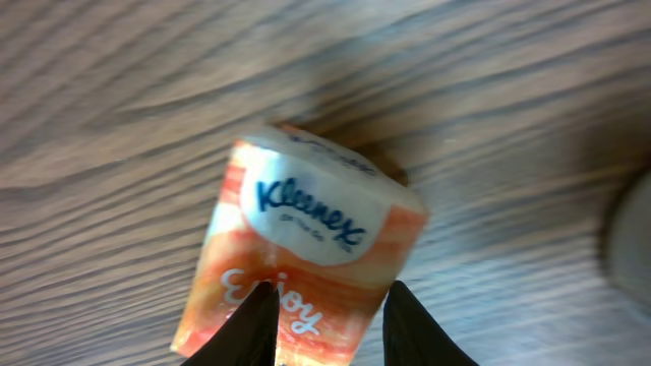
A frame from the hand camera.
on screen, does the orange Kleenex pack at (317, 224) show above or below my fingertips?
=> Above.
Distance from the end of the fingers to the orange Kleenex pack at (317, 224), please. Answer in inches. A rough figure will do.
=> Approx. 1 in.
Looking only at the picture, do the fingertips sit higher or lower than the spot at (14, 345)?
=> Higher.
